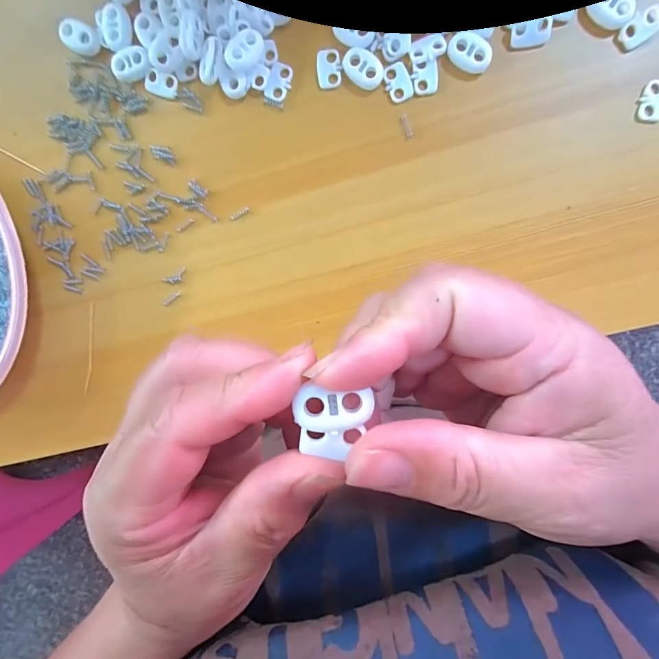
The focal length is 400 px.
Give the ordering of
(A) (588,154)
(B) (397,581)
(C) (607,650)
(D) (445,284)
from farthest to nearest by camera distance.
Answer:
1. (A) (588,154)
2. (B) (397,581)
3. (C) (607,650)
4. (D) (445,284)

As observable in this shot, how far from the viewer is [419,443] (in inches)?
3.91

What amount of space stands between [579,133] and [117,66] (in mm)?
247

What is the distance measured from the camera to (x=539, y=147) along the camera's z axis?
0.682 feet

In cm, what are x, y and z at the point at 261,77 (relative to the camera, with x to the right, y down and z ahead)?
(-3.6, -13.4, 21.3)

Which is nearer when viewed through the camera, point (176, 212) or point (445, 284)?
point (445, 284)

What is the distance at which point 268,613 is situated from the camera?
0.606 ft

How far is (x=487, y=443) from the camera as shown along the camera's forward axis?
102 millimetres

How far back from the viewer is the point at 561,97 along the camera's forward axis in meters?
0.203

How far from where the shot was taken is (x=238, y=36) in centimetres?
20.4

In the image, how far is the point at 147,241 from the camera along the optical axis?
9.30 inches

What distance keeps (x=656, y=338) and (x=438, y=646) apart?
32.64 inches

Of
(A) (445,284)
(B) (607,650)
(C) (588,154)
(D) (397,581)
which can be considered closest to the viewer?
(A) (445,284)

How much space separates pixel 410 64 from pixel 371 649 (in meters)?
0.260

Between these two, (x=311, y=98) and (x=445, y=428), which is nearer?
(x=445, y=428)

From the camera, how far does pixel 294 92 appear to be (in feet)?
0.705

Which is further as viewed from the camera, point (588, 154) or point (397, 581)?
point (588, 154)

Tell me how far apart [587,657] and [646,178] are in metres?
0.214

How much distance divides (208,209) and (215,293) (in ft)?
0.159

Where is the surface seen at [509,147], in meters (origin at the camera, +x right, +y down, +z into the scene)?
(0.094, -0.095, 0.209)

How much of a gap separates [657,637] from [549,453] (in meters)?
0.087

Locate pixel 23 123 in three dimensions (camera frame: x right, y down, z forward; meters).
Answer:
(-0.180, -0.122, 0.236)

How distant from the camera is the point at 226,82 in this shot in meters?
0.212
